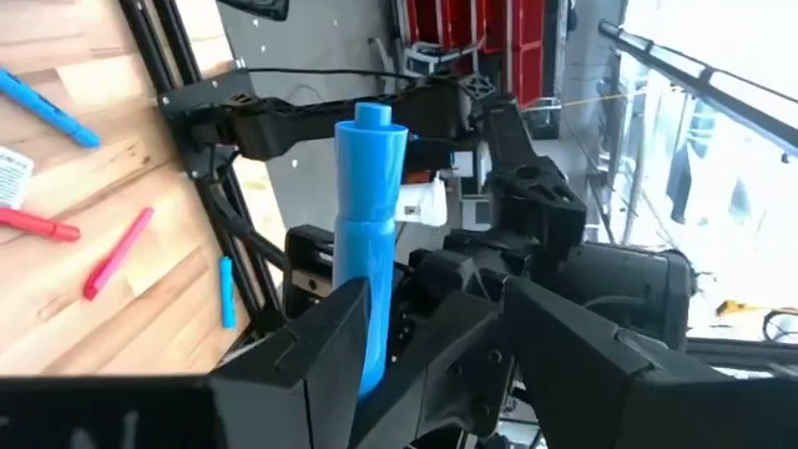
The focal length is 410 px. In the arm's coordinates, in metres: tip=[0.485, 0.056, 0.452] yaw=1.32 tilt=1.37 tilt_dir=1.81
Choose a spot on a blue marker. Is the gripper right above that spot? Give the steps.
Blue marker: pixel (370, 212)
Going straight down, the gripper lands at: (382, 298)
Offset right in the picture: about -0.012 m
Offset up in the picture: about 0.022 m
Picture right, in the arm's axes = (cos(yaw), sin(yaw)) = (cos(1.32), sin(1.32)) = (0.248, 0.969)
Picture up, in the arm's axes = (-sin(yaw), cos(yaw)) = (-0.969, 0.248)
Move = offset right * picture right + offset up * picture up = -0.012 * (0.248, 0.969) + 0.022 * (-0.969, 0.248) = (-0.024, -0.006) m
Goal = tip + move = (0.485, 0.056) + (-0.024, -0.006) = (0.461, 0.050) m
Length of the move = sqrt((-0.024)^2 + (-0.006)^2) = 0.025 m
Lined up (within 0.02 m)? 0.025 >= 0.02, so no
